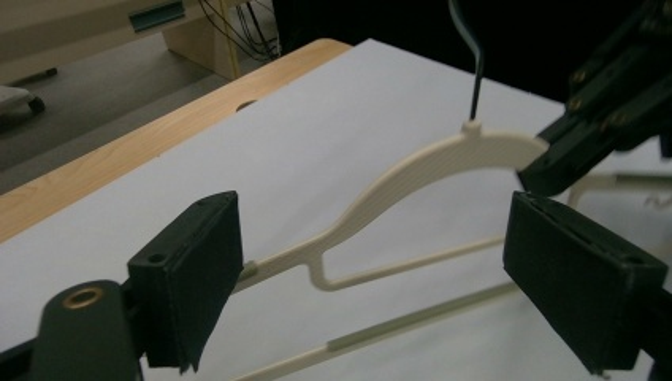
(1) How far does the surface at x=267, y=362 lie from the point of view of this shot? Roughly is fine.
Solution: 0.23 metres.
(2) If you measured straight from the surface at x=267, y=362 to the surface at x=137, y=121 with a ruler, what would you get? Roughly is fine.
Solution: 1.49 metres.
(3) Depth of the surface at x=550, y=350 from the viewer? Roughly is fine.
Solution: 0.24 metres.
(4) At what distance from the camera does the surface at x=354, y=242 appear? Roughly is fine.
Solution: 0.30 metres.
